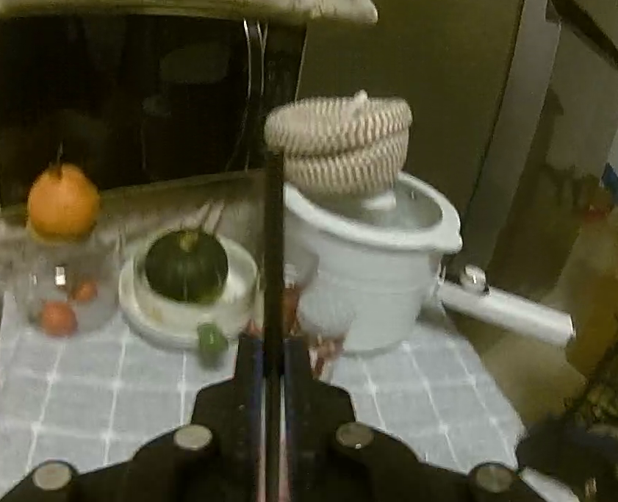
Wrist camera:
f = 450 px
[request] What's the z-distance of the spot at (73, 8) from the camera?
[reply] 39.0cm
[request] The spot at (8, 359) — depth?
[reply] 41.7cm
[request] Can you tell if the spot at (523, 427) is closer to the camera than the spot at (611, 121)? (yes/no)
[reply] yes
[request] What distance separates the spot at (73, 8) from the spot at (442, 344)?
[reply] 62.4cm
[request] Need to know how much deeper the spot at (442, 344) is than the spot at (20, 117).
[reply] 19.0cm
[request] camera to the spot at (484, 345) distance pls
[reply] 105.4cm
